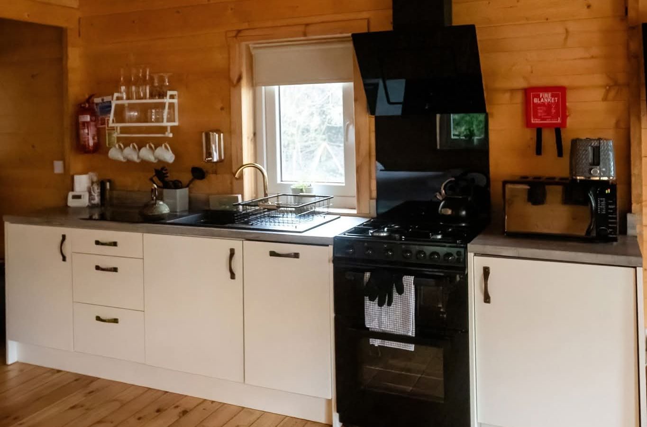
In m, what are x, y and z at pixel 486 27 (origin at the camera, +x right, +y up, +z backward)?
(0.76, 0.87, -2.94)

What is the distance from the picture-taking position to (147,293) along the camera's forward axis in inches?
126

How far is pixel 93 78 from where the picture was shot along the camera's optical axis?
4.02 metres

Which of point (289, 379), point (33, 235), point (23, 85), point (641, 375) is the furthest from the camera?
point (23, 85)

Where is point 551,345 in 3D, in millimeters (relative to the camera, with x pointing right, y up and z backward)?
(857, -497, -2381)

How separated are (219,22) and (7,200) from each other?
2080mm

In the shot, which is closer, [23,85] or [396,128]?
[396,128]

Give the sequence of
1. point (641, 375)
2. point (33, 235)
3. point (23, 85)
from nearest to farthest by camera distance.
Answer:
point (641, 375), point (33, 235), point (23, 85)

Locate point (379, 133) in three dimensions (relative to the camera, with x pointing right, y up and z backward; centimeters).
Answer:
(29, 41, -324)

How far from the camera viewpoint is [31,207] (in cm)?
431

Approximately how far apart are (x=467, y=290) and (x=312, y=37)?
64.3 inches

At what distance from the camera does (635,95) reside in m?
2.69

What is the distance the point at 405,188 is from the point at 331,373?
100 cm

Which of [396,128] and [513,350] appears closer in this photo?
[513,350]

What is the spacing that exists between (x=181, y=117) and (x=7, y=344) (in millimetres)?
1655

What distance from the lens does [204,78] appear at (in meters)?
3.66

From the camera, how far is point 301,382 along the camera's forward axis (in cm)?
288

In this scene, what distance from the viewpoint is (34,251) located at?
352 cm

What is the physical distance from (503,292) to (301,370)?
991 mm

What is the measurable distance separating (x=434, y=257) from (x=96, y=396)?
74.8 inches

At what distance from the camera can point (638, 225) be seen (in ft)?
8.91

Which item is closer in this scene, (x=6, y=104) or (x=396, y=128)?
(x=396, y=128)

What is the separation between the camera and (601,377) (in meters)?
2.32
